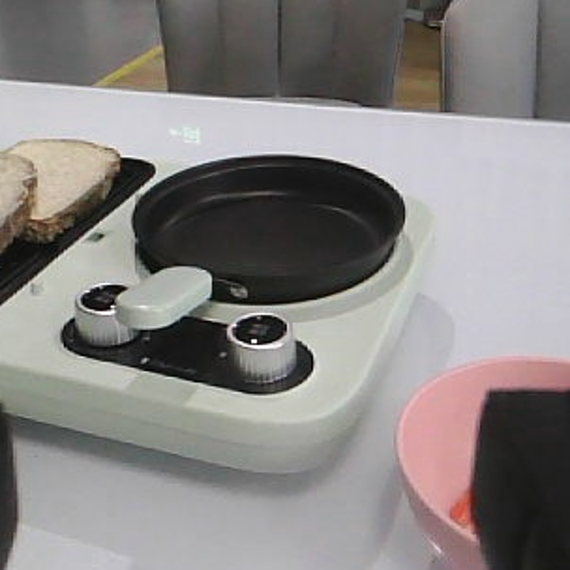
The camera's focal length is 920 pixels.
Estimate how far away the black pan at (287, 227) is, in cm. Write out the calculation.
Actual size ≈ 15.6 cm
Opposite edges: (134, 229), (400, 229)
Size in pixels = 400 - 134 = 266 px
Distance from the camera = focal length * actual size / size in pixels = 920 * 15.6 / 266 = 54.0 cm
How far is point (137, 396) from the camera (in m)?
0.427
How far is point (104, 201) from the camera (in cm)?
62.1
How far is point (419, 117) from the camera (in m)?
0.904
